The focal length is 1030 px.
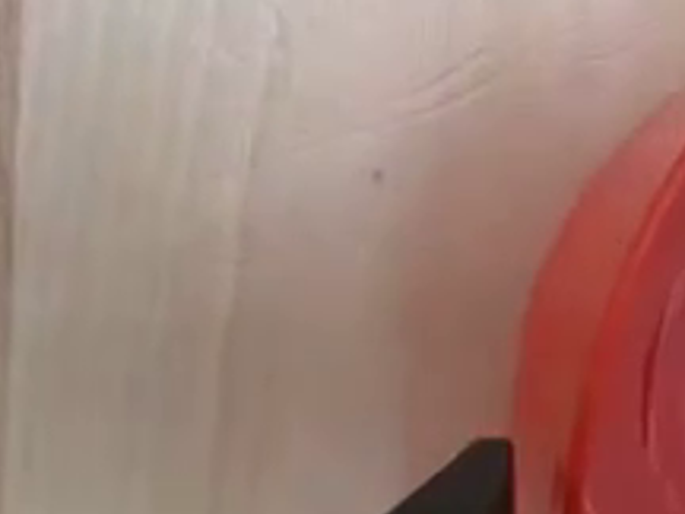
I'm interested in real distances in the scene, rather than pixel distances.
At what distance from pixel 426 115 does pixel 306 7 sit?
1.9 centimetres

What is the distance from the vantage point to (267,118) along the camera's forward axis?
12.6 centimetres

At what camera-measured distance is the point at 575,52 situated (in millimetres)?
133

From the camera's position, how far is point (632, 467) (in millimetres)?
130

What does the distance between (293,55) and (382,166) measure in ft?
0.054

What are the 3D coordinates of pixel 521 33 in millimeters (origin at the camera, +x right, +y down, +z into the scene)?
(23, -28, 131)

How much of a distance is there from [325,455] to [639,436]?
4.0 centimetres

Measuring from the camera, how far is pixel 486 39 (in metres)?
0.131

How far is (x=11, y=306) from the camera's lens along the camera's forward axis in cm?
12.2

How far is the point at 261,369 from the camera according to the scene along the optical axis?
0.423ft

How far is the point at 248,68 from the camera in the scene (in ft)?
0.410

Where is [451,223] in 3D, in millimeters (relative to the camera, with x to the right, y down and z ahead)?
(14, -4, 132)

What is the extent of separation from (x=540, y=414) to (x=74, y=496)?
5.7 centimetres

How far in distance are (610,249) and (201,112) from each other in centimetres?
5.0

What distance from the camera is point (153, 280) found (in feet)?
0.411

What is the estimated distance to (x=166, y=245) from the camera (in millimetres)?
125

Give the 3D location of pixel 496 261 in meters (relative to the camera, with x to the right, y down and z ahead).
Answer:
(0.020, 0.001, 0.134)

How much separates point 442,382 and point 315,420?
1.7cm
